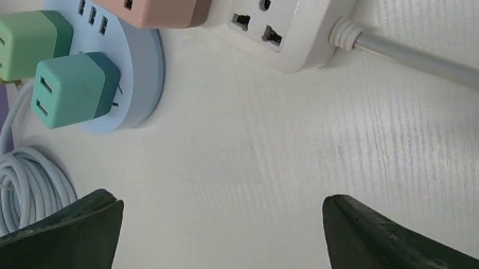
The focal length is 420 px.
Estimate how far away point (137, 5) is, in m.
0.18
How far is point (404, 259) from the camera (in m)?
0.09
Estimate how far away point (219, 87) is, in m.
0.26
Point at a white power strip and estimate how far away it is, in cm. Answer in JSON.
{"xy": [278, 3], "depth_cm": 19.0}
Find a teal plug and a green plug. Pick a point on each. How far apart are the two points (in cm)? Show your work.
Teal plug: pixel (75, 86), depth: about 24.6 cm
Green plug: pixel (25, 38), depth: about 26.1 cm
Offset across the image: about 5.0 cm
Depth offset = 26.1 - 24.6 = 1.5 cm
Distance = sqrt(offset across the image^2 + depth offset^2) = sqrt(5.0^2 + 1.5^2) = 5.2 cm
